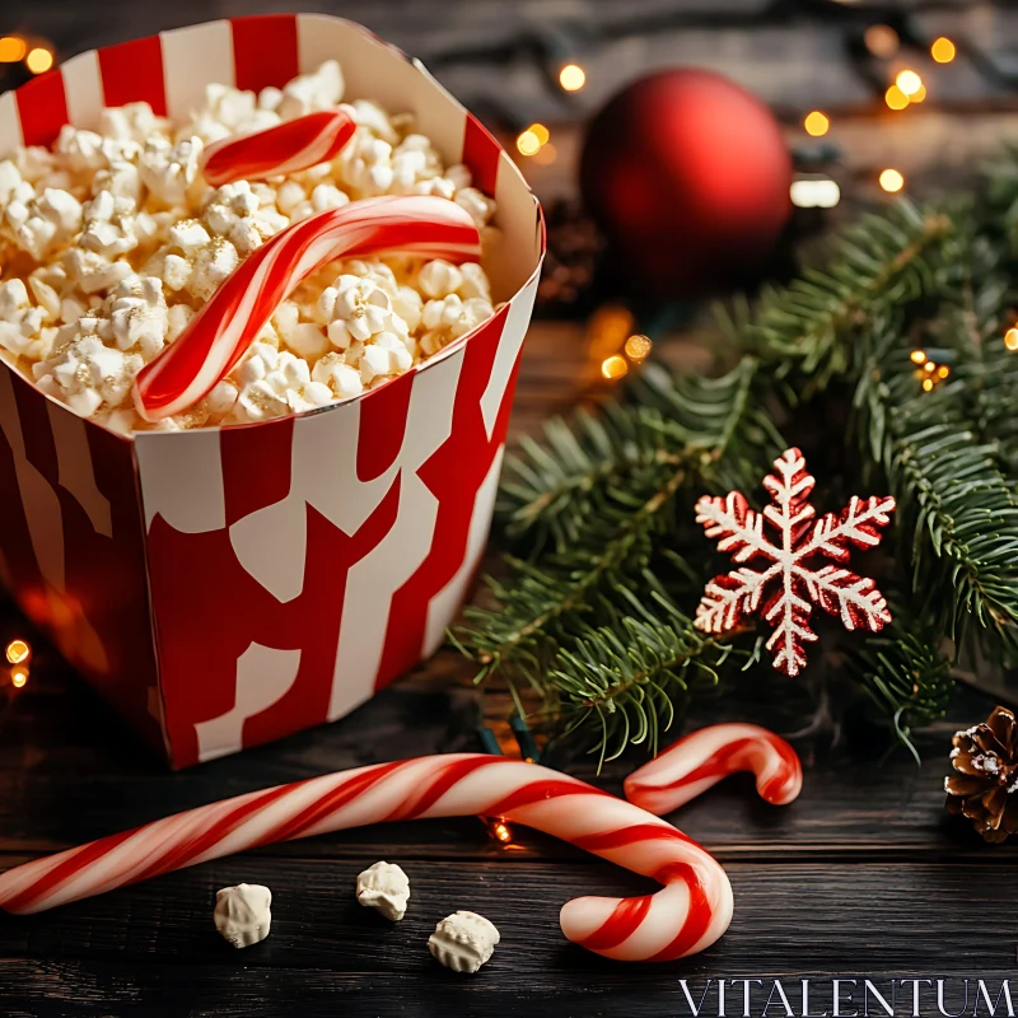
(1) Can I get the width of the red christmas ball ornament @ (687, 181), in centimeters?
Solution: 6.3 centimeters
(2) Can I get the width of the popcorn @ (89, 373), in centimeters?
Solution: 2.3 centimeters
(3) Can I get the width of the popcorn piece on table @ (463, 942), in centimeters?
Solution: 1.4 centimeters
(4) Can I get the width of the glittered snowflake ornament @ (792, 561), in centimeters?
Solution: 4.4 centimeters
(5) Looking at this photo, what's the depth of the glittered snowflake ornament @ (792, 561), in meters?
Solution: 0.465 meters
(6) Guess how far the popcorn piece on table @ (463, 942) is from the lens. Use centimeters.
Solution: 45.2 centimeters
